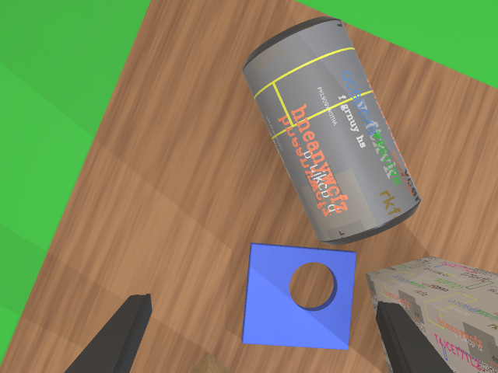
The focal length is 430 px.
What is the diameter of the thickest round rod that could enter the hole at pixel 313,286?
0.033 meters
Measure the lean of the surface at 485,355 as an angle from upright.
0 degrees
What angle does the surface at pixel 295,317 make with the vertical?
90 degrees
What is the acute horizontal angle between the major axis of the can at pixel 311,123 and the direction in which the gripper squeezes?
64 degrees
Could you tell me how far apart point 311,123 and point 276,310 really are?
0.127 meters
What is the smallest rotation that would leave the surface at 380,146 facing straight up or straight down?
24 degrees
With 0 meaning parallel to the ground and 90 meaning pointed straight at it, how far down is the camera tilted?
84 degrees
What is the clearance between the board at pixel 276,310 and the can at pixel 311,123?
0.011 meters
